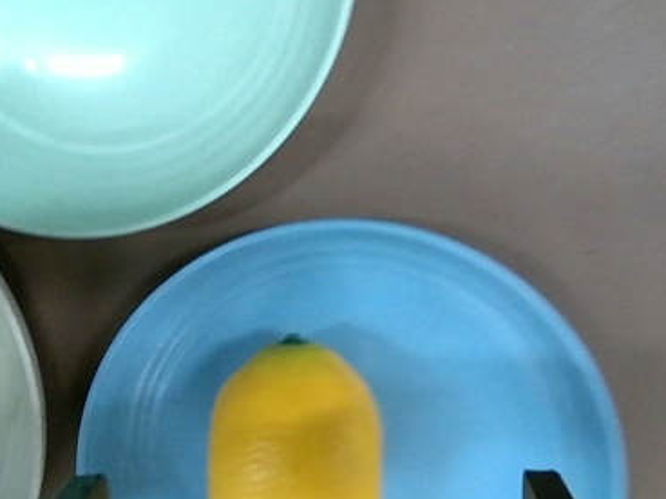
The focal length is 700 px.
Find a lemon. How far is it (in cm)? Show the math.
Position in the image: (295, 470)
Endpoints: (209, 473), (380, 473)
Span in pixels = 380 - 209 = 171 px
Real span ≈ 5.6 cm
Depth = focal length * real span / span in pixels = 700 * 5.6 / 171 = 22.9 cm
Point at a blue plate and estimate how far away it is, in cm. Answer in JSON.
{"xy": [504, 355], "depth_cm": 25.5}
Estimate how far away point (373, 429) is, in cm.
23.7
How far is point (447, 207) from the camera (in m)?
0.263
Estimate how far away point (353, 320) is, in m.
0.260
